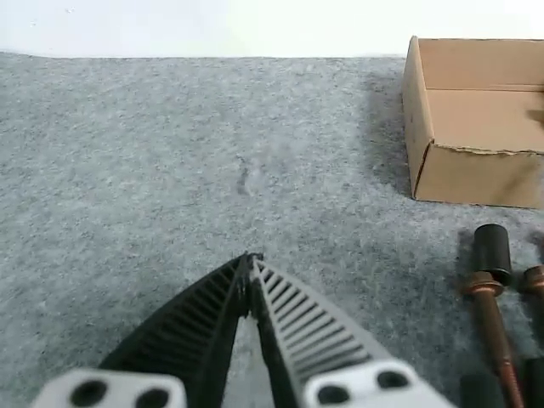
Would you say the surface at 322,44 sits under 20 centimeters away from the camera? Write 1 for yes and 0 for no. Answer: 0
What is the depth value of the black sleeve @ 492,246? Give it in centimetres. Roughly is fine. Answer: 22 centimeters, roughly.
Which is further into the scene, the surface at 93,285 or the loose bolt @ 492,323? Answer: It's the surface at 93,285.
Looking at this photo, what's the depth of the surface at 373,184? Give it in centimetres. Roughly is fine. Answer: Somewhere near 28 centimeters.
How much extra depth does the surface at 18,27 have over the surface at 508,198? Give it in centimetres. Roughly is fine. Answer: My estimate is 21 centimeters.
In terms of depth, which comes first from the camera: the surface at 282,251 or the surface at 34,185? Answer: That's the surface at 282,251.
